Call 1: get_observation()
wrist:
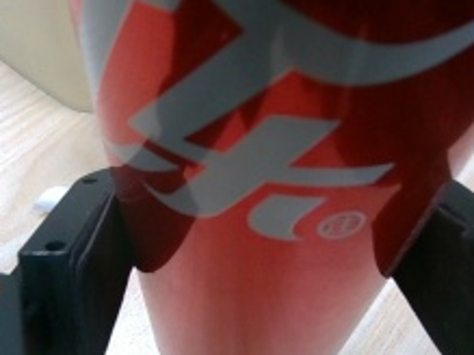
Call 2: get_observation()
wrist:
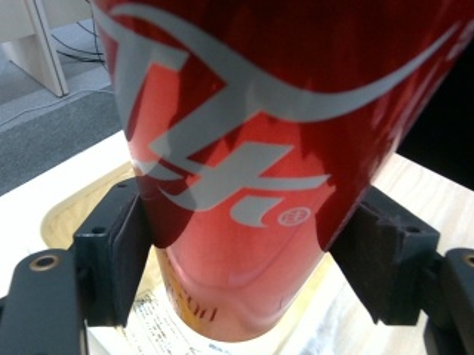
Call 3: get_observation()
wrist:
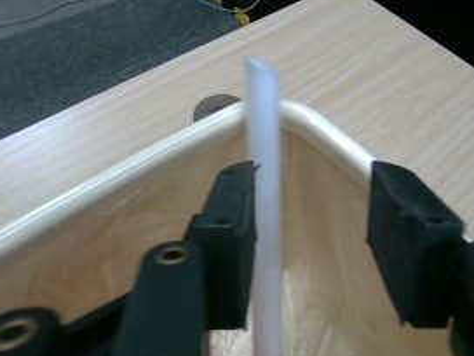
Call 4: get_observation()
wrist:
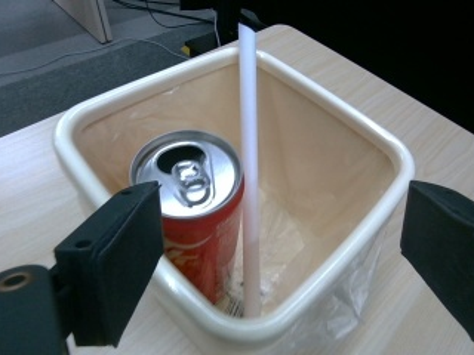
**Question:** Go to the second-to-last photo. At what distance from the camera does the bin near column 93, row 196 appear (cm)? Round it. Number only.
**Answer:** 12

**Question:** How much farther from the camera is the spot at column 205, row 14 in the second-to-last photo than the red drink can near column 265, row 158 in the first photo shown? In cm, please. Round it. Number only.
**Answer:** 134

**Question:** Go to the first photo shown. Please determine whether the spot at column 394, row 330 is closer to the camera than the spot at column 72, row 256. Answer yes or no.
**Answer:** No

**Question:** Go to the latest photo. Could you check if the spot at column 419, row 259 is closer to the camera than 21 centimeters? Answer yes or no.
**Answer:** Yes

